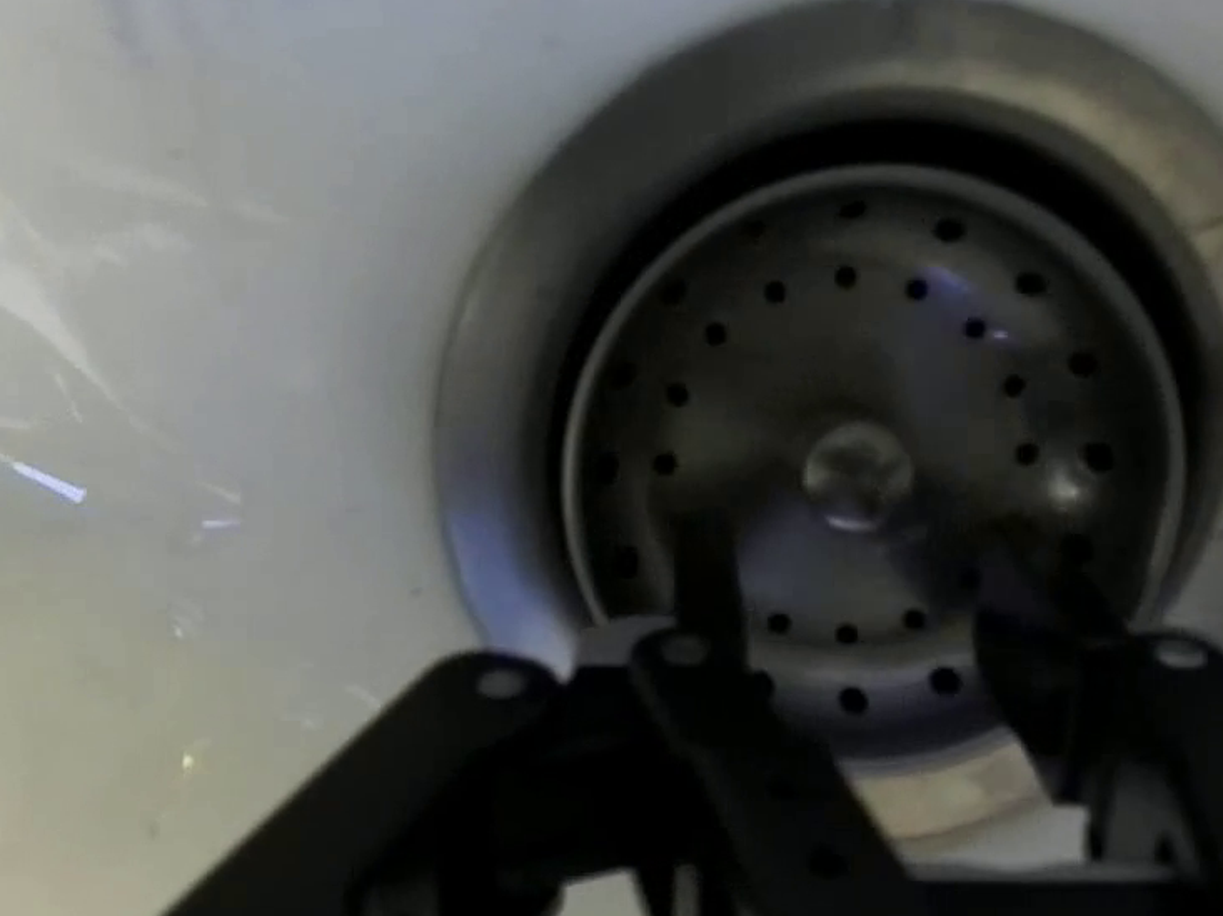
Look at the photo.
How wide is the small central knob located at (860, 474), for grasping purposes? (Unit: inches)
0.5 inches

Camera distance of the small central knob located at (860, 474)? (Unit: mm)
157 millimetres

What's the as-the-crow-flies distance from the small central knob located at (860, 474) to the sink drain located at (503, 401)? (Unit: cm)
4.6 centimetres

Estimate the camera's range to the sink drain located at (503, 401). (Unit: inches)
6.1 inches

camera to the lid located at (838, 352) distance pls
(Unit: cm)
15.2 centimetres

